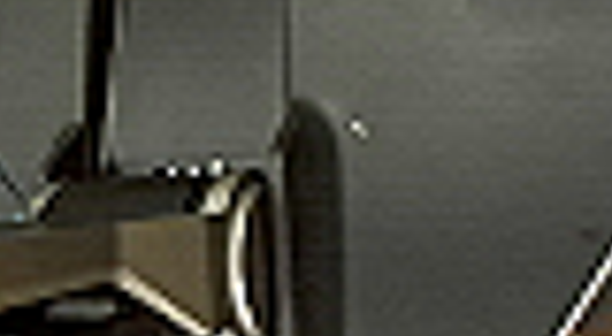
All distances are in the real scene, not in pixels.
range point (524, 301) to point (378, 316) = 87 mm.
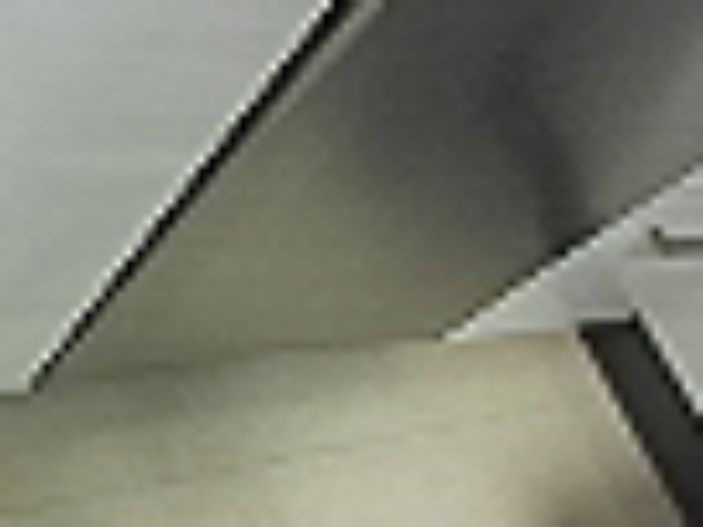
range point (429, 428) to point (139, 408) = 474 mm.
